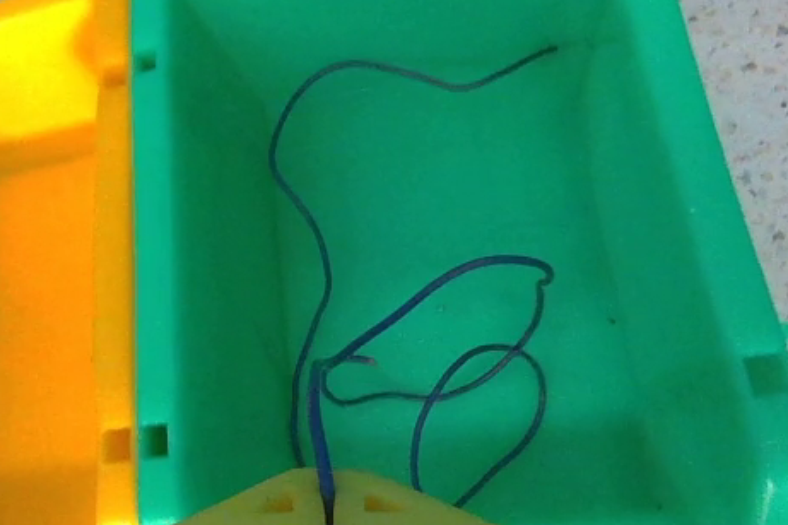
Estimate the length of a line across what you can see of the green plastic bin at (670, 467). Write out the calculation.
Actual size ≈ 11.9 cm
Edge pixels: (139, 255), (751, 247)
Size in pixels = √((751 − 139)² + (255 − 247)²) = 612 px
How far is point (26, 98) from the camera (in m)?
0.213
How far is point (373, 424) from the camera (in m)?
0.199
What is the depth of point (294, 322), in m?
0.212
